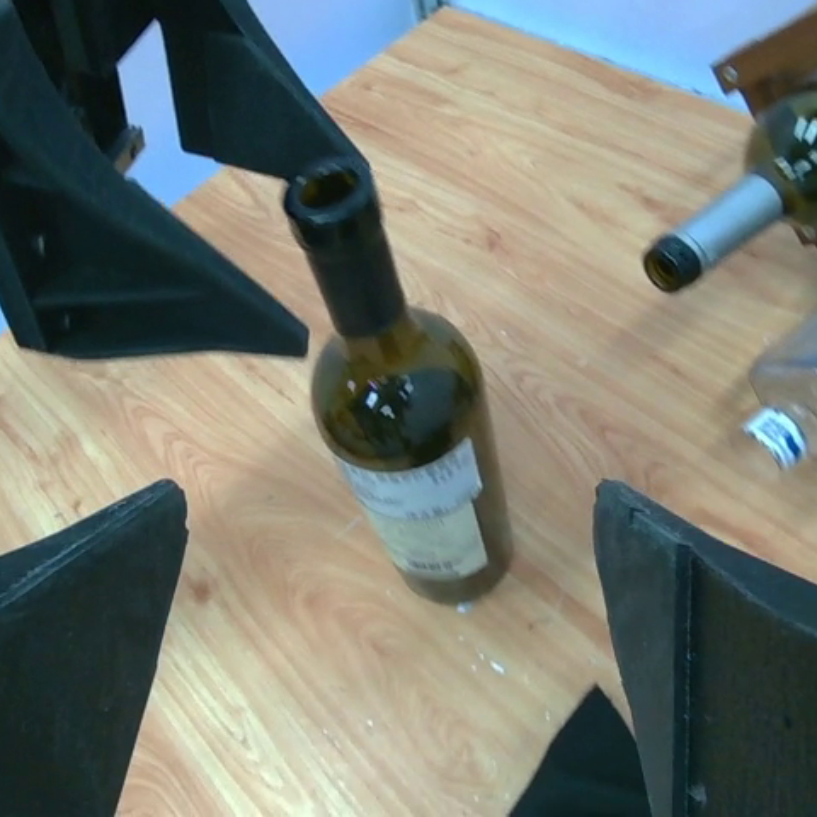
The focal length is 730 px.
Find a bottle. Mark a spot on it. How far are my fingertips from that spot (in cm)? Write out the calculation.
Where the fingertips would meet: at (387, 500), depth ≈ 14.9 cm
Bottle: at (400, 407), depth ≈ 28.4 cm
Forward = object depth − fingertip depth = 28.4 − 14.9 = 13.5 cm
Right of the fingertips ≈ 0.0 cm
Down from the fingertips ≈ -1.8 cm
Straight-line distance = √(forward² + right² + down²) = √(13.5² + 0.0² + (-1.8)²) = 13.6 cm
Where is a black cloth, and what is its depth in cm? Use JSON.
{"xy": [586, 783], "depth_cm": 34.4}
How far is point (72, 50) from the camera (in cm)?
21.8
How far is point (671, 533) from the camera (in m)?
0.108
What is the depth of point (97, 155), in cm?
18.6
